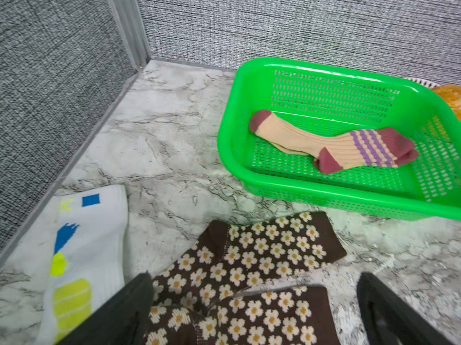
<question>What's the forward offset of the flowered socks at (x=255, y=259) from the fingertips along the tool axis? Use a full sentence.</question>
<answer>The along-axis distance from the fingertips to the flowered socks at (x=255, y=259) works out to 136 mm.</answer>
<question>Relative to my fingertips, how far to the side is the flowered socks at (x=255, y=259)? Use a full sentence.</question>
<answer>The sideways correction needed to align the end effector with the flowered socks at (x=255, y=259) is 7 mm to the right.</answer>
